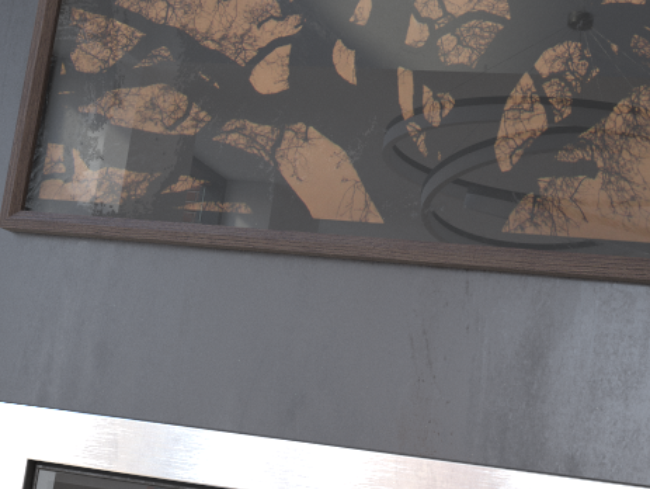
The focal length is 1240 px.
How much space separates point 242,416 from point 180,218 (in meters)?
0.27

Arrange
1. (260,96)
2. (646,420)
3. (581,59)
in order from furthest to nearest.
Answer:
(260,96) > (581,59) > (646,420)

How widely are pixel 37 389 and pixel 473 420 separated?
0.60 meters

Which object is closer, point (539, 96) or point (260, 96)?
point (539, 96)

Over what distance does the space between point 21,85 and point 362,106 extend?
1.70 feet

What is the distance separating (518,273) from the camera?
1510 mm

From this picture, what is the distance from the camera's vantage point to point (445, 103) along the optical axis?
1.57 meters

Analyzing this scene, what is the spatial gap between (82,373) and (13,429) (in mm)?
121

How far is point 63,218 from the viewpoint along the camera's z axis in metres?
1.69

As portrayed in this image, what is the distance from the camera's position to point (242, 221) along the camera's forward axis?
1.62 m

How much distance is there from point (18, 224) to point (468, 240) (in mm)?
622

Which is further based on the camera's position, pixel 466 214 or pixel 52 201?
pixel 52 201

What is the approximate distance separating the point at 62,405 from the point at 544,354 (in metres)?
0.64

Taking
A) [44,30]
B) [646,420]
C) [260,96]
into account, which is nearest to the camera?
[646,420]

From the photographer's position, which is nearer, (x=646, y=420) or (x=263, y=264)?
(x=646, y=420)

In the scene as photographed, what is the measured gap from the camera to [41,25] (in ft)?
5.78

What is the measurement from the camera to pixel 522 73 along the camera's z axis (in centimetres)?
154

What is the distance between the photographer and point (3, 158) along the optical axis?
1.77 metres

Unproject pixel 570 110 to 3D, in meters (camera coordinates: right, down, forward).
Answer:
(0.30, -0.16, 1.52)

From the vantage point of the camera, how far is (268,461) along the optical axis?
61.1 inches

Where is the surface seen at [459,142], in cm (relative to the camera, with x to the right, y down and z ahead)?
(17, -13, 155)

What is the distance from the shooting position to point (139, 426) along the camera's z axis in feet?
5.30

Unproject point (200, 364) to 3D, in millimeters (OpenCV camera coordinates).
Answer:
(-162, 156, 1612)
